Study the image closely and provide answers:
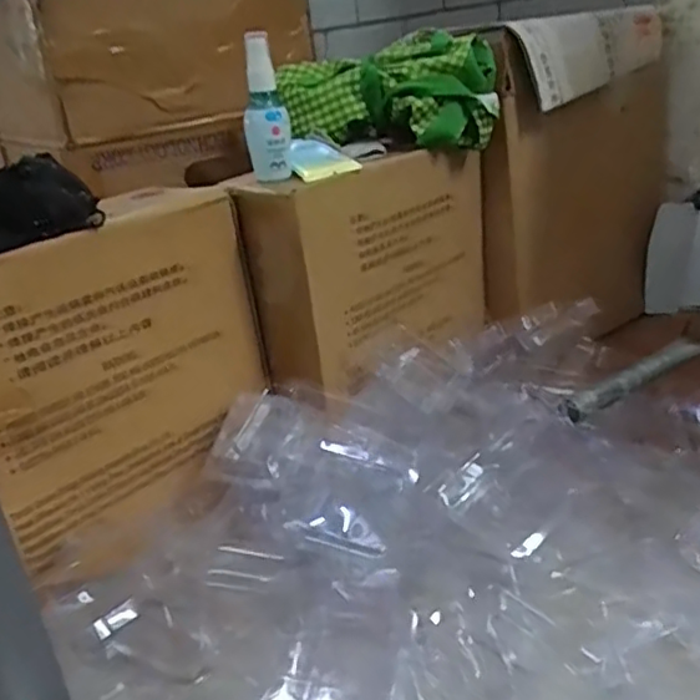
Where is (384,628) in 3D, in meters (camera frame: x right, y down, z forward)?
(0.023, 0.190, 0.494)

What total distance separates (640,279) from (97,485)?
75.3cm

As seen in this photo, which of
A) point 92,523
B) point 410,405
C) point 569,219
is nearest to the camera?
point 92,523

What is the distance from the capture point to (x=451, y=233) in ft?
2.531

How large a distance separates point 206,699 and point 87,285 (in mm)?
300

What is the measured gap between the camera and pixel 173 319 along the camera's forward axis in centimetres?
61.0

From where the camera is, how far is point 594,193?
90.1cm

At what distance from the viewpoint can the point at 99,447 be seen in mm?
575

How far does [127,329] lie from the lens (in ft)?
1.892

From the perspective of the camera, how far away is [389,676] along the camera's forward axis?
0.465m

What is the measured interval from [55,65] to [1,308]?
1.220 feet

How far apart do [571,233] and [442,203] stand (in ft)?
0.720

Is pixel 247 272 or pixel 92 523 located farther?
pixel 247 272

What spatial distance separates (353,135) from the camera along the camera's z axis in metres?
0.760

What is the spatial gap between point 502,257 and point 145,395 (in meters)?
0.427

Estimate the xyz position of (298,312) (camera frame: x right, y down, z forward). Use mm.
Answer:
(-46, -34, 645)

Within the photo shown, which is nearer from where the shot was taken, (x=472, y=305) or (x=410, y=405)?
(x=410, y=405)

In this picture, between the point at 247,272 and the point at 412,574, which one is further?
the point at 247,272

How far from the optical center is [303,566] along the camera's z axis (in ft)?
1.710

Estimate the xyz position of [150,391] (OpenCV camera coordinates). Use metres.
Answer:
(-0.168, 0.035, 0.607)

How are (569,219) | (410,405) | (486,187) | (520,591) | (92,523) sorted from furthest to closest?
(569,219) > (486,187) > (410,405) > (92,523) > (520,591)

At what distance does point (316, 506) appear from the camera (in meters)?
0.527

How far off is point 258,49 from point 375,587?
441 mm
